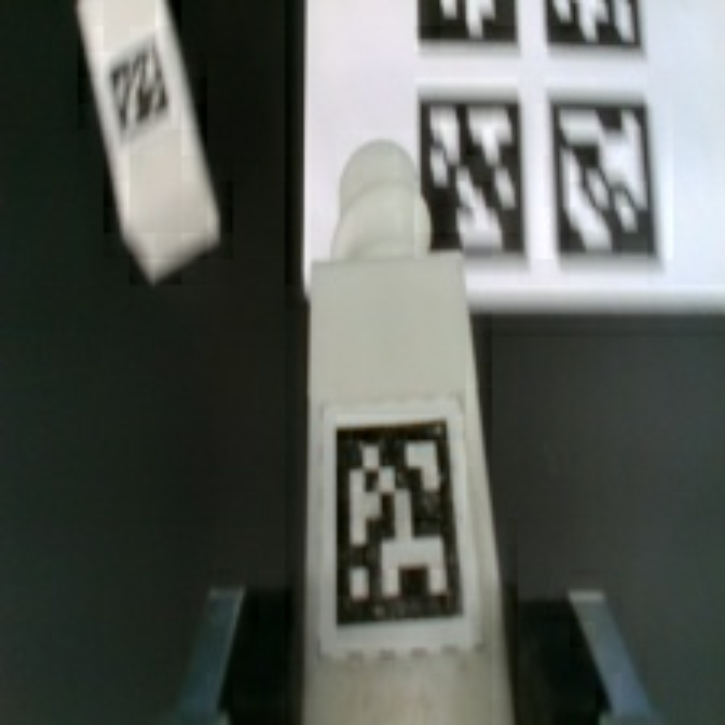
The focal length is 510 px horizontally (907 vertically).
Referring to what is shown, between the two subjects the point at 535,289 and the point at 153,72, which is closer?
the point at 153,72

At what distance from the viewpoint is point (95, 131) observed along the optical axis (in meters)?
0.227

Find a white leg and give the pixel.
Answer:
(396, 422)

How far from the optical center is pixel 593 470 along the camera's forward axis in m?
0.217

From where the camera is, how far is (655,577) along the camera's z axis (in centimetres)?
21.2

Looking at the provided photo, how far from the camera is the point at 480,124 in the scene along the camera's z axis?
23.4 centimetres

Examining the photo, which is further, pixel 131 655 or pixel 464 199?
pixel 464 199

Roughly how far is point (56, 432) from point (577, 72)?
24.5cm

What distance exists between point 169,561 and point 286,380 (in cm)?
6.1

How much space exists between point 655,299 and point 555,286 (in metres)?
0.045

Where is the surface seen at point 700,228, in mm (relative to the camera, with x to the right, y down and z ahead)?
(151, -33, 233)

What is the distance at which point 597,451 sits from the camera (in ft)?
0.715

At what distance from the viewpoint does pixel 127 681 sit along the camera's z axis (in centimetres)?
19.8

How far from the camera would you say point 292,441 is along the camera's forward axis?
213 mm

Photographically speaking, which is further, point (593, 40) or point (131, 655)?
point (593, 40)

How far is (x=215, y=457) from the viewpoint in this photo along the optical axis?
0.211m

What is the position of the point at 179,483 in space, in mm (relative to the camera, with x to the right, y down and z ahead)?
(-77, 29, 209)
